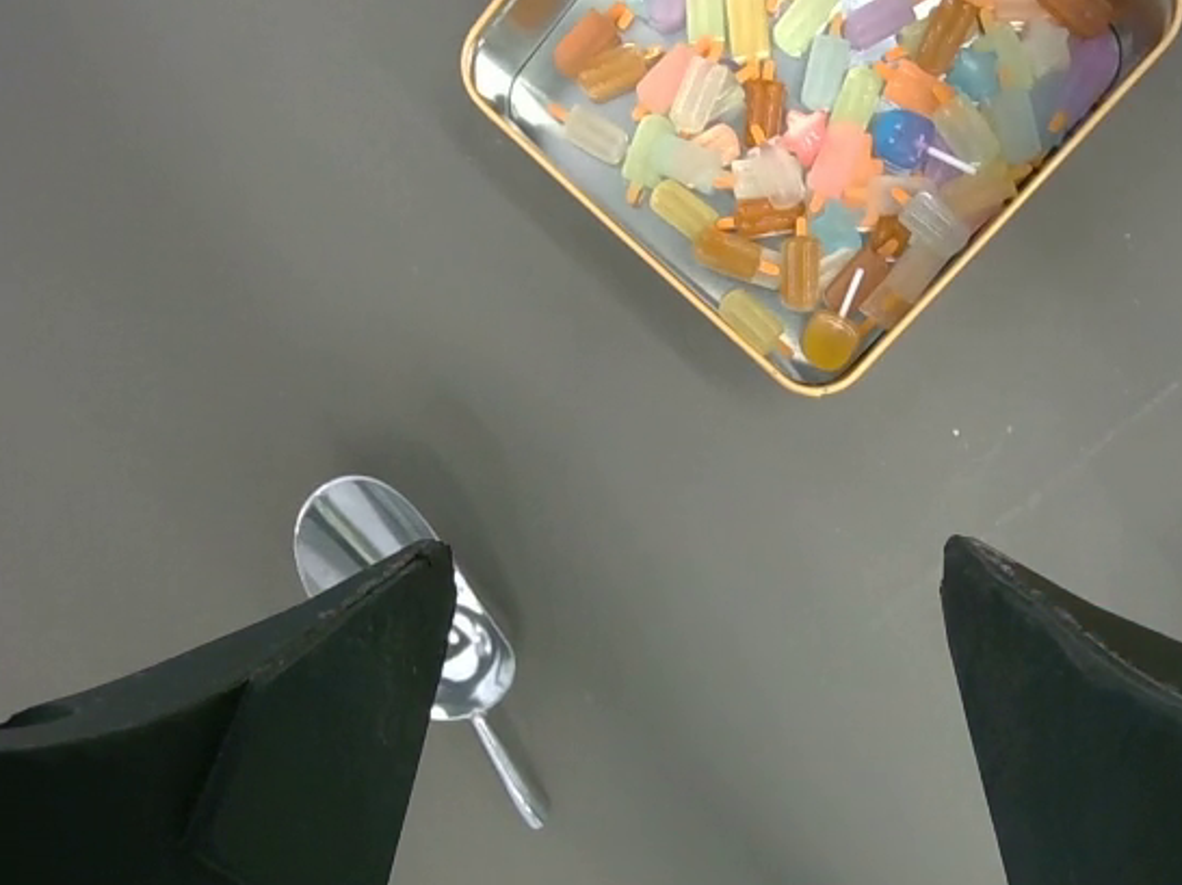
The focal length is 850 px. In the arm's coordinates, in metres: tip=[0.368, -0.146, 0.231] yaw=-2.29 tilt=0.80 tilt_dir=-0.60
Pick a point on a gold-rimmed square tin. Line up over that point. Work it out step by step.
Gold-rimmed square tin: pixel (516, 74)
Going straight down, the gripper lands at: (762, 458)
Offset right in the picture ~ -0.095 m
Offset up in the picture ~ 0.154 m
Picture right, in the arm's axes = (cos(yaw), sin(yaw)) = (cos(-2.29), sin(-2.29)) = (-0.659, -0.752)
Picture up, in the arm's axes = (-sin(yaw), cos(yaw)) = (0.752, -0.659)
Move = offset right * picture right + offset up * picture up = -0.095 * (-0.659, -0.752) + 0.154 * (0.752, -0.659) = (0.178, -0.030) m
Target = tip + move = (0.368, -0.146) + (0.178, -0.030) = (0.546, -0.176) m
Length of the move = sqrt(0.178**2 + (-0.030)**2) = 0.181 m
Lined up to begin with (within 0.02 m)? 0.181 >= 0.02, so no
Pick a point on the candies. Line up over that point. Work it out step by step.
Candies: pixel (828, 126)
Going straight down, the gripper lands at: (762, 458)
Offset right in the picture ~ 0.026 m
Offset up in the picture ~ 0.131 m
Picture right, in the arm's axes = (cos(yaw), sin(yaw)) = (cos(-2.29), sin(-2.29)) = (-0.659, -0.752)
Picture up, in the arm's axes = (-sin(yaw), cos(yaw)) = (0.752, -0.659)
Move = offset right * picture right + offset up * picture up = 0.026 * (-0.659, -0.752) + 0.131 * (0.752, -0.659) = (0.081, -0.106) m
Target = tip + move = (0.368, -0.146) + (0.081, -0.106) = (0.449, -0.252) m
Length of the move = sqrt(0.081**2 + (-0.106)**2) = 0.133 m
Lined up to begin with (within 0.02 m)? 0.133 >= 0.02, so no
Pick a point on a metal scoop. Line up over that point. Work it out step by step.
Metal scoop: pixel (356, 537)
Going straight down, the gripper lands at: (762, 458)
Offset right in the picture ~ -0.149 m
Offset up in the picture ~ -0.026 m
Picture right, in the arm's axes = (cos(yaw), sin(yaw)) = (cos(-2.29), sin(-2.29)) = (-0.659, -0.752)
Picture up, in the arm's axes = (-sin(yaw), cos(yaw)) = (0.752, -0.659)
Move = offset right * picture right + offset up * picture up = -0.149 * (-0.659, -0.752) + (-0.026) * (0.752, -0.659) = (0.079, 0.129) m
Target = tip + move = (0.368, -0.146) + (0.079, 0.129) = (0.447, -0.017) m
Length of the move = sqrt(0.079**2 + 0.129**2) = 0.151 m
Lined up to begin with (within 0.02 m)? 0.151 >= 0.02, so no
